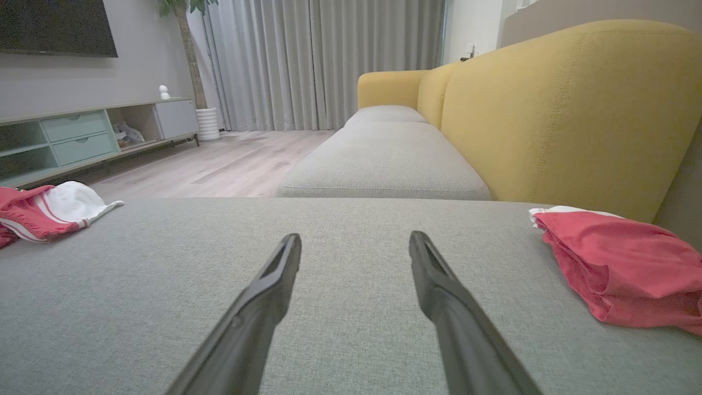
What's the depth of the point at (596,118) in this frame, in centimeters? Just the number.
49
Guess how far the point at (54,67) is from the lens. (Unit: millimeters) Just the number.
1807
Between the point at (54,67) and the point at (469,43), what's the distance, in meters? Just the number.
3.08
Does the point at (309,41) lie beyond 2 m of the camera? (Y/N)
Y.
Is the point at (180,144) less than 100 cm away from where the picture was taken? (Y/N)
N.
